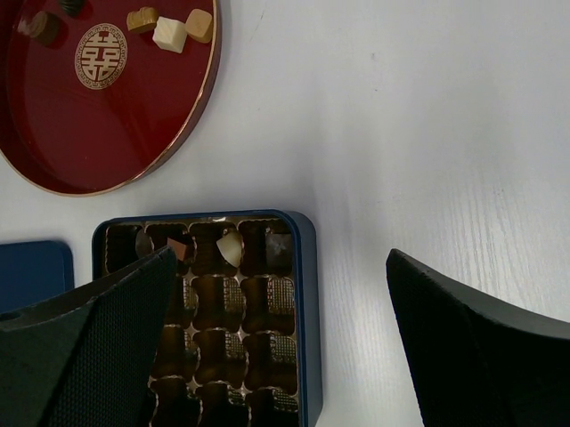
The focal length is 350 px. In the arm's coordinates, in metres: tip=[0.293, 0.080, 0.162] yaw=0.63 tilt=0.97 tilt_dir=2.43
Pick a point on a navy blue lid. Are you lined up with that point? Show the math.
Navy blue lid: pixel (36, 269)
Where the gripper would land, going straight down: (340, 244)
Error right in the picture: about -0.338 m
Error up in the picture: about -0.033 m
Picture right, in the arm's axes = (cos(yaw), sin(yaw)) = (cos(0.63), sin(0.63)) = (0.808, 0.589)
Picture up, in the arm's axes = (-sin(yaw), cos(yaw)) = (-0.589, 0.808)
Move = error right * picture right + error up * picture up = -0.338 * (0.808, 0.589) + (-0.033) * (-0.589, 0.808) = (-0.254, -0.226) m
New position = tip + move = (0.293, 0.080) + (-0.254, -0.226) = (0.039, -0.146) m
Distance to move = sqrt((-0.254)^2 + (-0.226)^2) = 0.340 m
Lined up (within 0.02 m)? 0.340 >= 0.02, so no
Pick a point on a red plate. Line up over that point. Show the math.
Red plate: pixel (87, 126)
Where the gripper would land, going straight down: (340, 244)
Error right in the picture: about -0.267 m
Error up in the picture: about 0.122 m
Picture right, in the arm's axes = (cos(yaw), sin(yaw)) = (cos(0.63), sin(0.63)) = (0.808, 0.589)
Picture up, in the arm's axes = (-sin(yaw), cos(yaw)) = (-0.589, 0.808)
Move = error right * picture right + error up * picture up = -0.267 * (0.808, 0.589) + 0.122 * (-0.589, 0.808) = (-0.288, -0.059) m
New position = tip + move = (0.293, 0.080) + (-0.288, -0.059) = (0.005, 0.021) m
Distance to move = sqrt((-0.288)^2 + (-0.059)^2) = 0.294 m
Lined up to begin with (within 0.02 m)? 0.294 >= 0.02, so no
